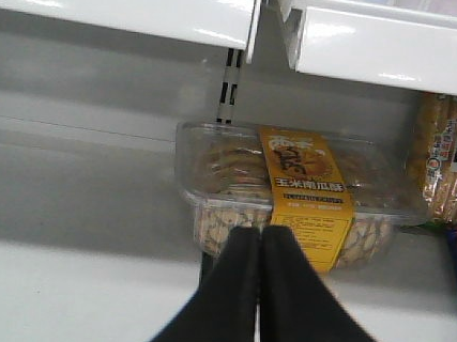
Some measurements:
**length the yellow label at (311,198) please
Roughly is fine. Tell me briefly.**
It comes to about 15 cm.

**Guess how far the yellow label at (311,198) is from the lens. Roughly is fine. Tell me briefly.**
It's about 47 cm away.

